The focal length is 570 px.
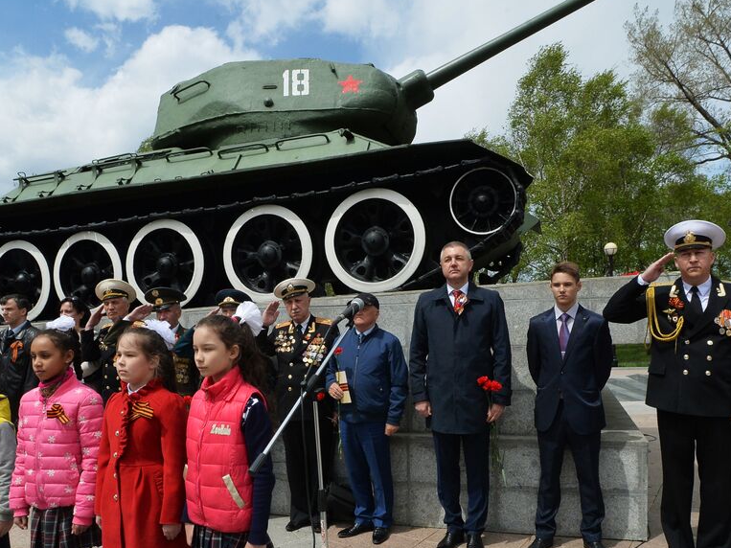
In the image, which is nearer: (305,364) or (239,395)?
(239,395)

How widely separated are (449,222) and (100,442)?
5.15m

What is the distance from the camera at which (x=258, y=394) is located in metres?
2.41

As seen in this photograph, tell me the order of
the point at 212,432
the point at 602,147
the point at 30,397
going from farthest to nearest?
the point at 602,147, the point at 30,397, the point at 212,432

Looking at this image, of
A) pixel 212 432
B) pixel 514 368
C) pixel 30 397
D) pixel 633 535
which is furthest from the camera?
pixel 514 368

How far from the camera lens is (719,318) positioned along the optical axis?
10.5 ft

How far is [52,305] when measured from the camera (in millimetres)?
9251

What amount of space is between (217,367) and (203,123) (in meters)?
7.43

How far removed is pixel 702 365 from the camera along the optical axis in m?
3.17

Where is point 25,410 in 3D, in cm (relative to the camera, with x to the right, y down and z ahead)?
(-171, 70, 291)

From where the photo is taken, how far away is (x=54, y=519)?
273 centimetres

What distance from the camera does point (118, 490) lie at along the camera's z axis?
2.50m

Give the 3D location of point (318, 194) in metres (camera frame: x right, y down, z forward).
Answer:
(-0.59, -1.00, 7.47)

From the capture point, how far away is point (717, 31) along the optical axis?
2287 centimetres

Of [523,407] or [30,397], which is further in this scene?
[523,407]

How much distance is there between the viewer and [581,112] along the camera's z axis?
72.6ft

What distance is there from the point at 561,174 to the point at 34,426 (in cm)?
2133

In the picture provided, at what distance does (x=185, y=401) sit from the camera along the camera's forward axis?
271 cm

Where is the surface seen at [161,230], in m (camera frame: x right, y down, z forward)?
(-2.95, -0.60, 8.50)

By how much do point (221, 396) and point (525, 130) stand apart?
75.4ft

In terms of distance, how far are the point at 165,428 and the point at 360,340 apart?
205 centimetres

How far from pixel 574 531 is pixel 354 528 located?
1.65 metres

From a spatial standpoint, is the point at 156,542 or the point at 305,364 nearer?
the point at 156,542
